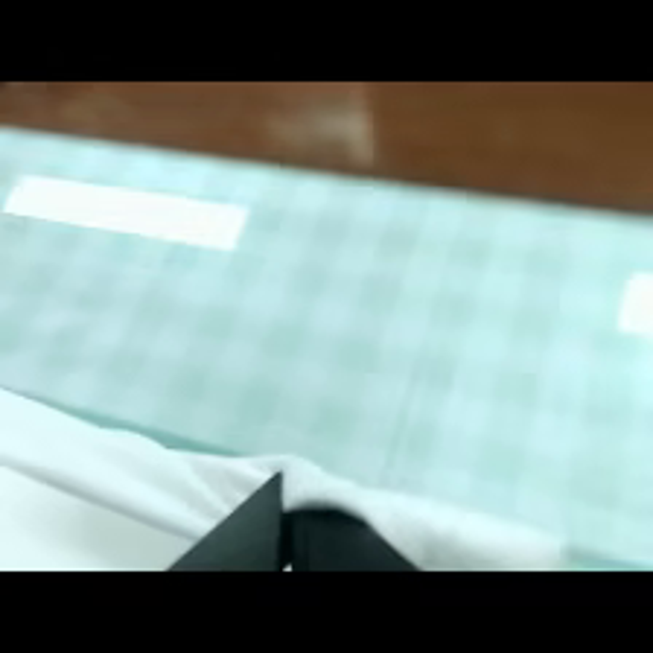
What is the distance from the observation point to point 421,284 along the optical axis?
2.245ft

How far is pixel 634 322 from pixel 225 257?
0.415 metres

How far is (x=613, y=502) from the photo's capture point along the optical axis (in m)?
0.553

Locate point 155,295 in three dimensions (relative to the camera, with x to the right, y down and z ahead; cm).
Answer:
(-13.9, -7.4, 73.1)

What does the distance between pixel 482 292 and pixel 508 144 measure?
19.6 cm

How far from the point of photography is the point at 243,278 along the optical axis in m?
0.724

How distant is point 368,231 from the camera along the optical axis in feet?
2.375

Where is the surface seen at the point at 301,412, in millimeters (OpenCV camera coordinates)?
(18, 47, 641)

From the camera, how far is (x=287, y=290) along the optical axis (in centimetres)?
70.9

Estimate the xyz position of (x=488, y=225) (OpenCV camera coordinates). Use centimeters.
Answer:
(21.5, -14.4, 70.1)

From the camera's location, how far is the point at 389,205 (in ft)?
2.411

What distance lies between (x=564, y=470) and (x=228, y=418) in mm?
306

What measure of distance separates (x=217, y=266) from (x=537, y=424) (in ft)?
1.207

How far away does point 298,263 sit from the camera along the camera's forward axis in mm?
722

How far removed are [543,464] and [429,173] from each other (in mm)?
348

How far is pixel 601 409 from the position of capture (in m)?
0.593

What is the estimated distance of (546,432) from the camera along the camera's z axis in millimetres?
591

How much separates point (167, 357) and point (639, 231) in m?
0.491
